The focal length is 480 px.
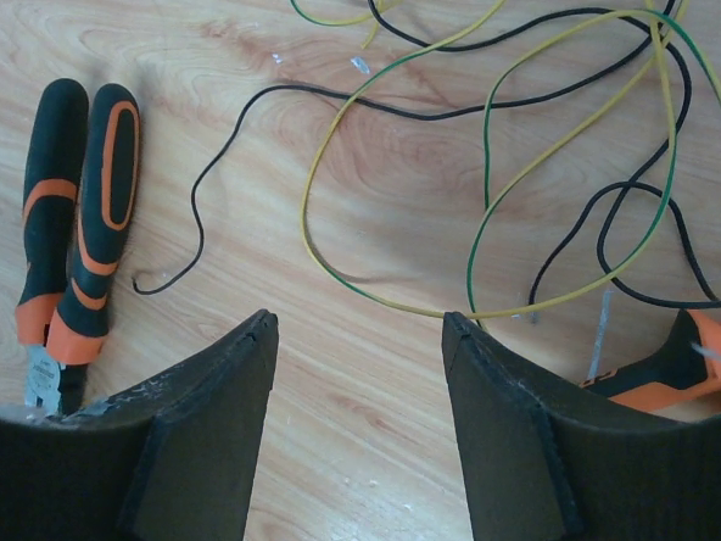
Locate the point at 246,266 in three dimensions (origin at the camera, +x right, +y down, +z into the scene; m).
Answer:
(-0.050, -0.002, 0.207)

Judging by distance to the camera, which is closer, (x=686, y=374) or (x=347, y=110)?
(x=686, y=374)

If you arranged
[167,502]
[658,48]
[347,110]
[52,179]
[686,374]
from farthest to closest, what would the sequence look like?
[52,179]
[347,110]
[658,48]
[686,374]
[167,502]

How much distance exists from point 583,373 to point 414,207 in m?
0.08

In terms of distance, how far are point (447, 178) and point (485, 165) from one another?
1.5 cm

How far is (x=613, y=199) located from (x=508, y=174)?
1.36 inches

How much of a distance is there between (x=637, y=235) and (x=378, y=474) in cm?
12.6

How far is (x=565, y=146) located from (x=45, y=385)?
0.844 ft

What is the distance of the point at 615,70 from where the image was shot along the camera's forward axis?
15.2 centimetres

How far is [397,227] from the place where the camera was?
0.18 meters

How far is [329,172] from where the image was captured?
19.2 cm

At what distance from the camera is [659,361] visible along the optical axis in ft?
0.44

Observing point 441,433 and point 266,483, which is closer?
point 441,433

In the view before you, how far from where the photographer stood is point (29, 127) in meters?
0.27

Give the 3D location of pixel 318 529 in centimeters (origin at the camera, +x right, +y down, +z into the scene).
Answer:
(-1.7, 10.5, 19.2)

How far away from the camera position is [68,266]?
24.4 cm

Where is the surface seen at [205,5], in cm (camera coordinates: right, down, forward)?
(-7.3, -12.5, 21.8)

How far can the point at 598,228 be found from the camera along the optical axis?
6.07 inches

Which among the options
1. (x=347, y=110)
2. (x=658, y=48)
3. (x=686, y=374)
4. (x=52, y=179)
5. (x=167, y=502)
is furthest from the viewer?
(x=52, y=179)

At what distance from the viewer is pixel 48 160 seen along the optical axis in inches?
9.06

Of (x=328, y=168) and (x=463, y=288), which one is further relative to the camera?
(x=328, y=168)

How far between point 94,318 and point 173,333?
40 millimetres

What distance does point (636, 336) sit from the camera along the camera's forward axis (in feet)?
0.49
